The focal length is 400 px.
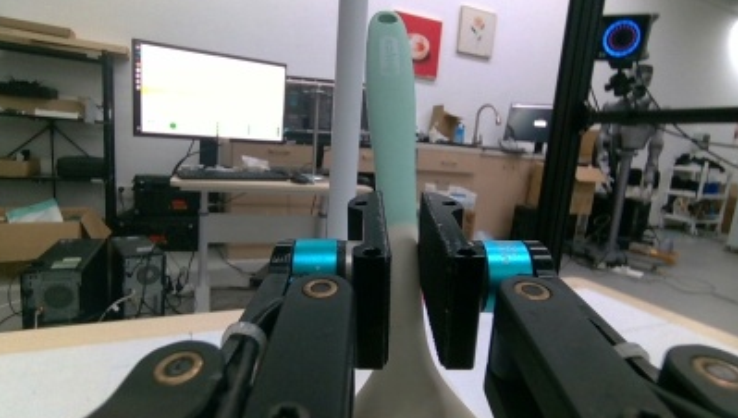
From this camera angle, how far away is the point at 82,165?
249.3 cm

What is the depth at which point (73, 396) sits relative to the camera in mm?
294

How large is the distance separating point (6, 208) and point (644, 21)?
10.092 ft

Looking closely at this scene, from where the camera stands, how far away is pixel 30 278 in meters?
1.229

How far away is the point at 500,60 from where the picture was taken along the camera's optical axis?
12.068 feet

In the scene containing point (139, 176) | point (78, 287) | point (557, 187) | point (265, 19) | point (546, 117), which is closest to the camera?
point (78, 287)

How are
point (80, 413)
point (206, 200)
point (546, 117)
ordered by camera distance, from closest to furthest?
1. point (80, 413)
2. point (206, 200)
3. point (546, 117)

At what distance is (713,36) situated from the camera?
180.85 inches

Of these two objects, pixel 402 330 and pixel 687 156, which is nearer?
pixel 402 330

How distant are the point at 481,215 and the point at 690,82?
336.8 cm

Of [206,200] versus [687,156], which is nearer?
[206,200]

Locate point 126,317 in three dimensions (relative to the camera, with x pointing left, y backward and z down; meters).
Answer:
(0.952, -1.553, 0.425)

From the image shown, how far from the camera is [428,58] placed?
3.449 m

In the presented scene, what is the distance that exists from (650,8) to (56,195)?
220.63 inches

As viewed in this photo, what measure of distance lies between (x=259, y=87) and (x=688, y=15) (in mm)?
5040

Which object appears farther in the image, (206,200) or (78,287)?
(206,200)

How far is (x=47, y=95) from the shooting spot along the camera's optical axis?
2.459 m

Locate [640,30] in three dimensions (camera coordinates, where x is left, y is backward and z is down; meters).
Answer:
(-0.734, -1.087, -0.482)

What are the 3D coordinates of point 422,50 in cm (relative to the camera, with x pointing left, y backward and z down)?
(-45.5, -342.1, -134.6)

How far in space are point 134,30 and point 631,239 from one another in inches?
170.96

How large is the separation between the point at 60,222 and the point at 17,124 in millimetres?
1080

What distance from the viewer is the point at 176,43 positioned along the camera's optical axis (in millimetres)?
2687

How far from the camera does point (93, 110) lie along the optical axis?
2540mm
